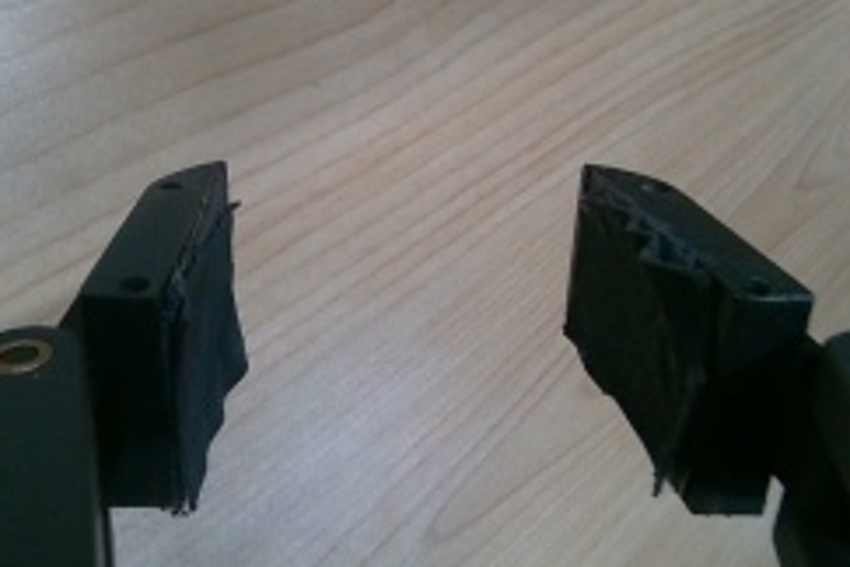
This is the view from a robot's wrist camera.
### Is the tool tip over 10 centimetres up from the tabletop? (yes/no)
no

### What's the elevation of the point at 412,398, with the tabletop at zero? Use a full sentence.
Measured up from the tabletop, the point at 412,398 is at 0.0 centimetres.

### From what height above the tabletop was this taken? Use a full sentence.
The lens's height over the tabletop is 13.6 centimetres.

